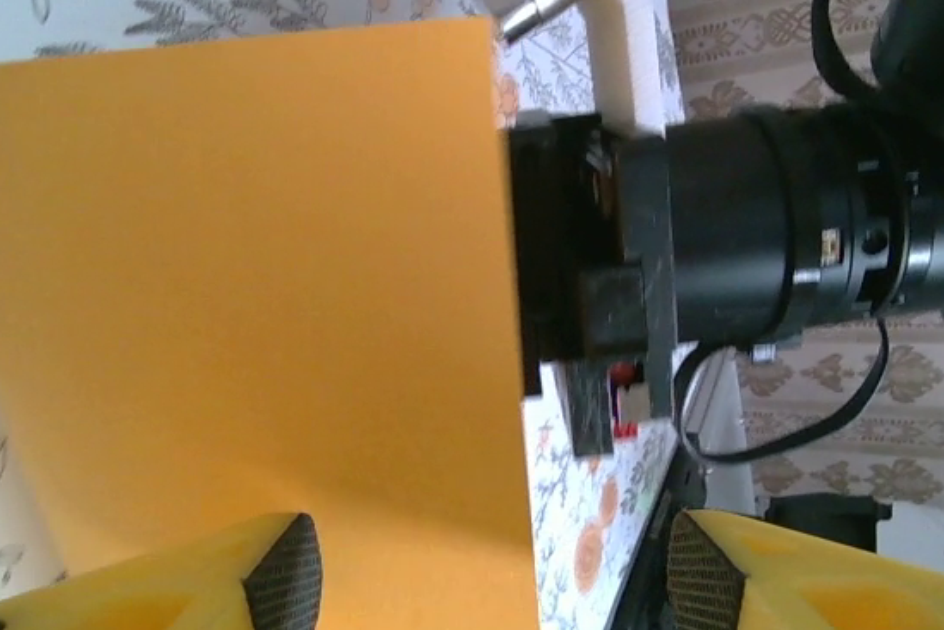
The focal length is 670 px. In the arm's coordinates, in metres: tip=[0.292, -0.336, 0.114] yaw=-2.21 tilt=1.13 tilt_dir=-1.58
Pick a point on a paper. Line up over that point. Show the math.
Paper: at (229, 253)
Where the gripper would land: (104, 487)
Error right in the image ≈ -0.020 m, ignoring height (the point only appears right of the landing spot because of the viewpoint)
Error up in the image ≈ 0.041 m
Image right, in the arm's axes = (cos(yaw), sin(yaw)) = (cos(-2.21), sin(-2.21)) = (-0.597, -0.803)
Image up, in the arm's axes = (-sin(yaw), cos(yaw)) = (0.803, -0.597)
Move = error right × image right + error up × image up = -0.020 × (-0.597, -0.803) + 0.041 × (0.803, -0.597) = (0.045, -0.008) m
Goal = tip + move = (0.292, -0.336) + (0.045, -0.008) = (0.337, -0.344) m
Length of the move = √(0.045² + (-0.008)²) = 0.046 m
Lined up already (within 0.02 m)? 0.046 ≥ 0.02, so no
